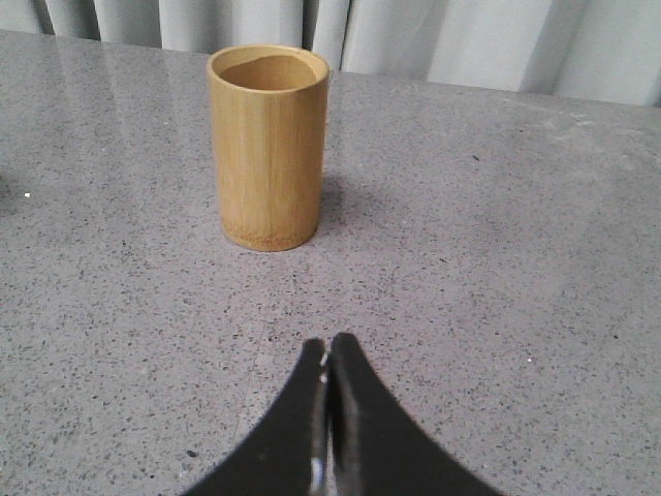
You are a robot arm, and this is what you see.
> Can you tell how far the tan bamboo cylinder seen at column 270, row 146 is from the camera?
around 13.0 in
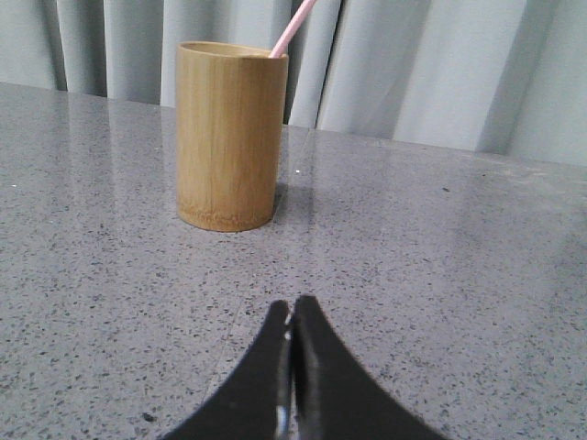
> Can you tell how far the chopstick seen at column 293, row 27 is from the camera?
around 13.3 in
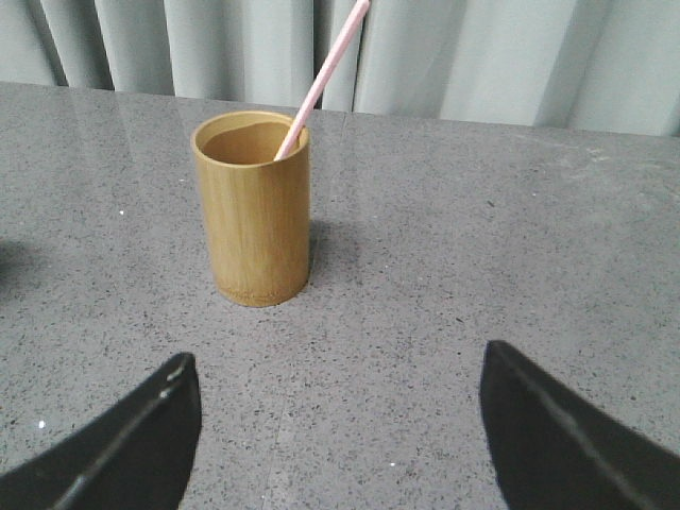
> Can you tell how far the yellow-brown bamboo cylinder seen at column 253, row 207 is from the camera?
around 13.7 in
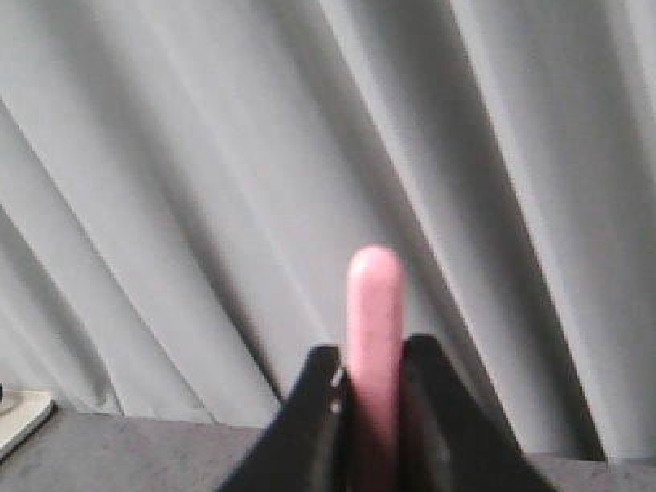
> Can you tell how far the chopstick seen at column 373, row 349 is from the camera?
around 4.1 in
